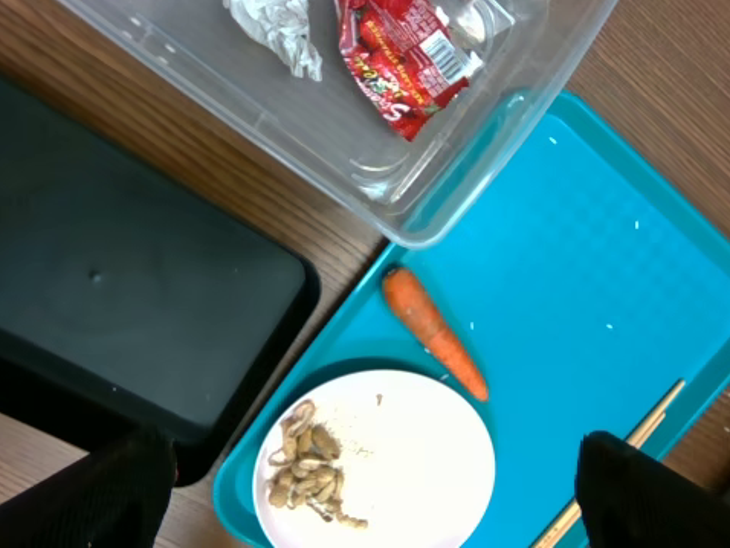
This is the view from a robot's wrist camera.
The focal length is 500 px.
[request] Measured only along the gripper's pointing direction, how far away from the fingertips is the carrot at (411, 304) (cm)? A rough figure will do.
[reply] 23cm
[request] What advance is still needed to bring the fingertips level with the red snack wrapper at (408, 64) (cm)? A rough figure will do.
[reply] 27cm
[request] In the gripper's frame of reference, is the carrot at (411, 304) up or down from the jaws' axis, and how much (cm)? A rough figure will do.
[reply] Down: 10cm
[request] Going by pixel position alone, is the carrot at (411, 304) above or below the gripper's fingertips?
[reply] Above
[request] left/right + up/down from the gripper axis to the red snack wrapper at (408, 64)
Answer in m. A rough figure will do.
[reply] Right: 0.02m, then up: 0.05m
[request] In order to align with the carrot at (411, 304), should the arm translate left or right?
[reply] Right
